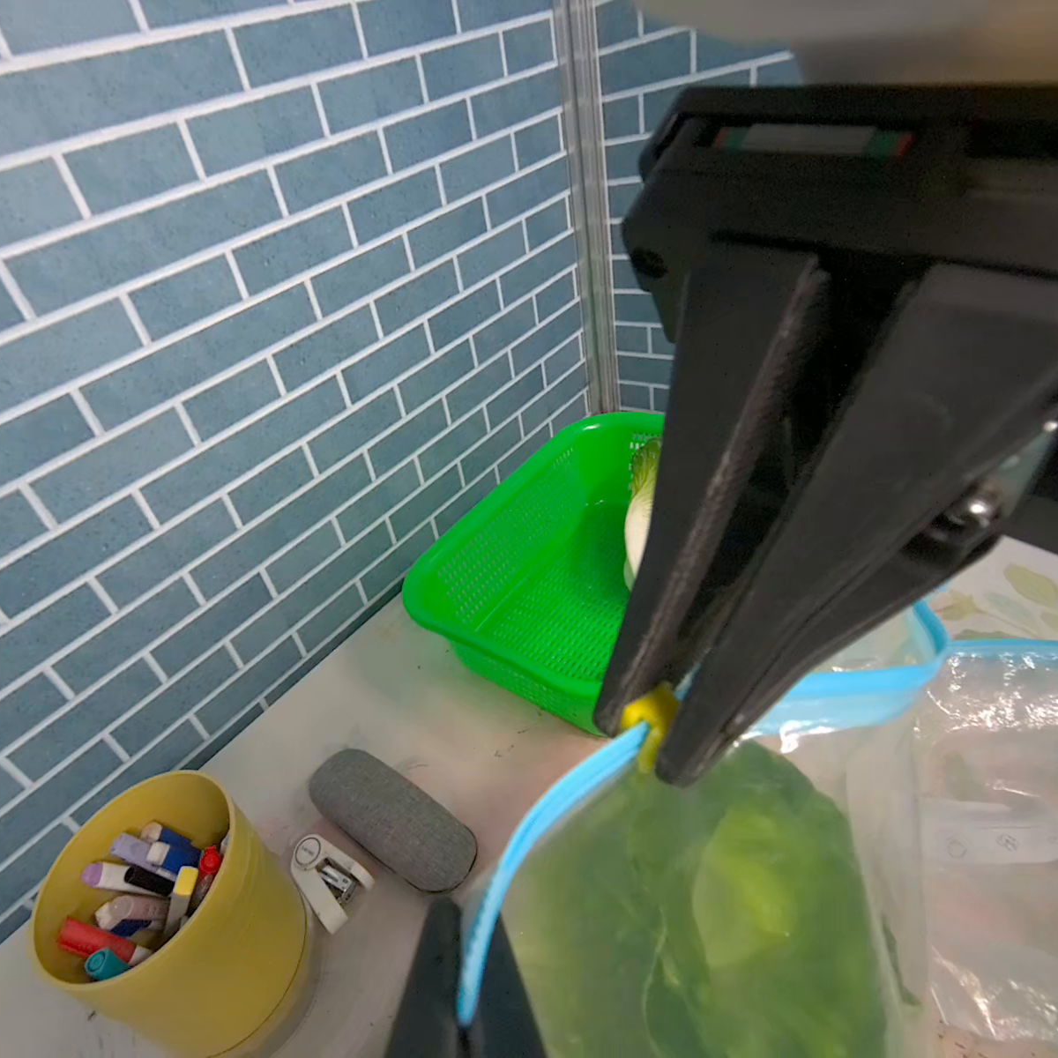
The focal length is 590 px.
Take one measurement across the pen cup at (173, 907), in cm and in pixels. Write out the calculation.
Real size ≈ 16.8 cm
Opposite edges: (69, 843), (303, 988)
Apparent size = √((303 − 69)² + (988 − 843)²) = 275 px
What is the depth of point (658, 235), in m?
0.104
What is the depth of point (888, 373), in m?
0.076
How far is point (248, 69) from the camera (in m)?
0.452
